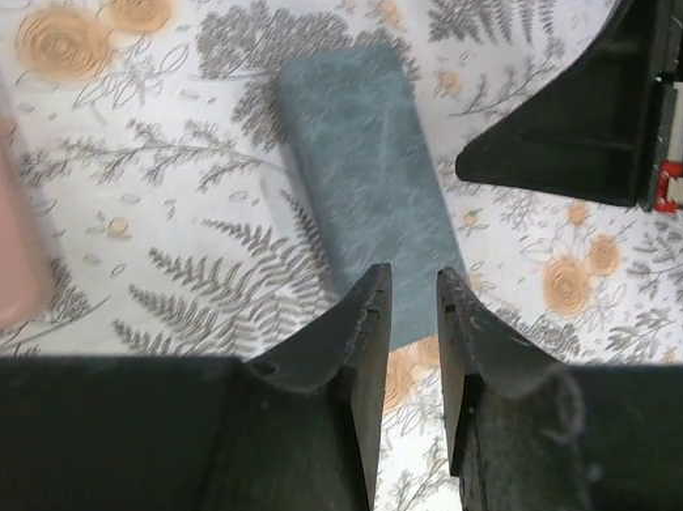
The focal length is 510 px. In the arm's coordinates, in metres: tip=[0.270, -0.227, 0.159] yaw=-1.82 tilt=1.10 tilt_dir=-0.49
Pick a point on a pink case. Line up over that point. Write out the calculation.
Pink case: at (26, 284)
Where the gripper would land: (303, 289)
Offset right in the picture ~ -0.121 m
Offset up in the picture ~ -0.001 m
Picture right, in the arm's axes = (cos(yaw), sin(yaw)) = (cos(-1.82), sin(-1.82)) = (-0.247, -0.969)
Picture up, in the arm's axes = (-sin(yaw), cos(yaw)) = (0.969, -0.247)
Move = offset right * picture right + offset up * picture up = -0.121 * (-0.247, -0.969) + (-0.001) * (0.969, -0.247) = (0.029, 0.117) m
Target = tip + move = (0.270, -0.227) + (0.029, 0.117) = (0.299, -0.110) m
Length of the move = sqrt(0.029**2 + 0.117**2) = 0.121 m
Lined up before the move (within 0.02 m)? 0.121 >= 0.02, so no
